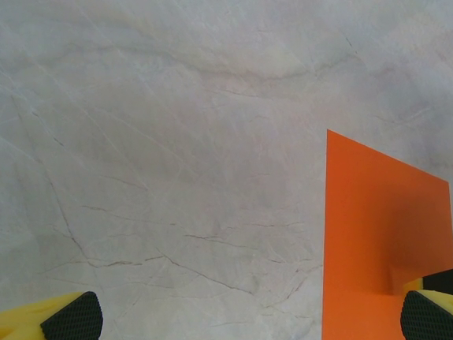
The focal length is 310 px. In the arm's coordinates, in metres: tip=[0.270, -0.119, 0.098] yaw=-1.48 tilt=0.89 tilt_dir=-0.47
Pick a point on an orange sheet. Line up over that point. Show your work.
Orange sheet: pixel (389, 238)
Spot straight below the gripper: (161, 293)
Offset right in the image ≈ 0.198 m
Offset up in the image ≈ 0.039 m
Image right, in the arm's axes = (cos(yaw), sin(yaw)) = (cos(-1.48), sin(-1.48)) = (0.091, -0.996)
Image up, in the arm's axes = (-sin(yaw), cos(yaw)) = (0.996, 0.091)
Move = offset right × image right + offset up × image up = 0.198 × (0.091, -0.996) + 0.039 × (0.996, 0.091) = (0.057, -0.194) m
Target = tip + move = (0.270, -0.119) + (0.057, -0.194) = (0.327, -0.313) m
Distance to move = √(0.057² + (-0.194)²) = 0.202 m
Lined up before moving (within 0.02 m)? 0.202 ≥ 0.02, so no
